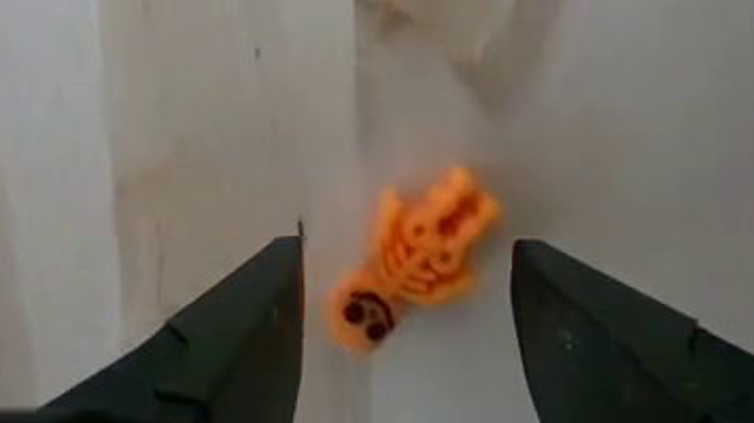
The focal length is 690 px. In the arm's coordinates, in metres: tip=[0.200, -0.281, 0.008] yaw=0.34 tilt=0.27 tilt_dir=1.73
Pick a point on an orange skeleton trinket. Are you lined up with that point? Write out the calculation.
Orange skeleton trinket: at (413, 258)
Spot straight below the gripper: (409, 264)
Offset right in the picture ≈ 0.000 m
Offset up in the picture ≈ 0.001 m
Picture right, in the arm's axes = (cos(yaw), sin(yaw)) = (cos(0.34), sin(0.34)) = (0.943, 0.333)
Picture up, in the arm's axes = (-sin(yaw), cos(yaw)) = (-0.333, 0.943)
Move = offset right * picture right + offset up * picture up = 0.000 * (0.943, 0.333) + 0.001 * (-0.333, 0.943) = (0.000, 0.001) m
Target = tip + move = (0.200, -0.281) + (0.000, 0.001) = (0.200, -0.280) m
Length of the move = sqrt(0.000^2 + 0.001^2) = 0.001 m
Lined up (within 0.02 m)? 0.001 < 0.02, so yes
